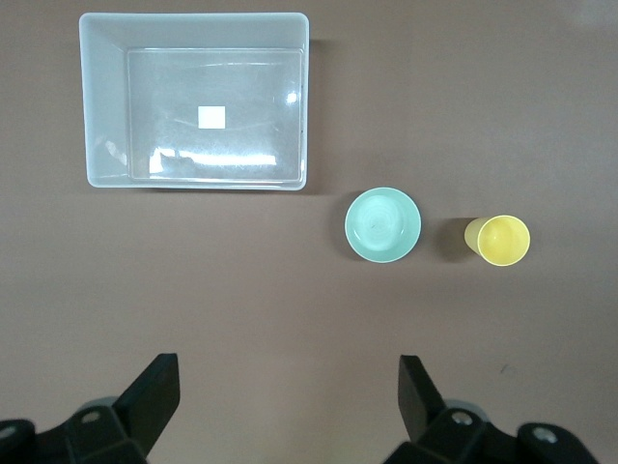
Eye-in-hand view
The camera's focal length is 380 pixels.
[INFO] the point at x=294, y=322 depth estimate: 26.0 in
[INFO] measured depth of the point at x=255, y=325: 26.1 in
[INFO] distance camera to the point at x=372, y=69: 23.8 in
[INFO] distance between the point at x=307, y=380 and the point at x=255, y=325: 5.4 in
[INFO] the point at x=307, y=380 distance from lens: 26.5 in
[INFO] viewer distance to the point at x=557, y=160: 24.2 in
